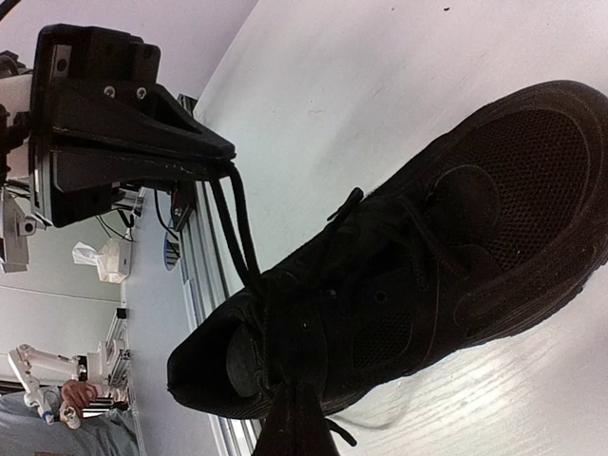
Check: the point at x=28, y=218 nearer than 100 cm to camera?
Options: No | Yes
Yes

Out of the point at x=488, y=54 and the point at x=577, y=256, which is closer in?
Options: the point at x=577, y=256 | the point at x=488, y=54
the point at x=577, y=256

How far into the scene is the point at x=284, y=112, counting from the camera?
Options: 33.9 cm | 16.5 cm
33.9 cm

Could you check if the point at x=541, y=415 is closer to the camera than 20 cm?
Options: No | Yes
Yes

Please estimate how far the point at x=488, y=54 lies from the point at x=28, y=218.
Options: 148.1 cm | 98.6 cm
98.6 cm

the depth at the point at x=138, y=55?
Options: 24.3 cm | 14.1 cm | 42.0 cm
14.1 cm

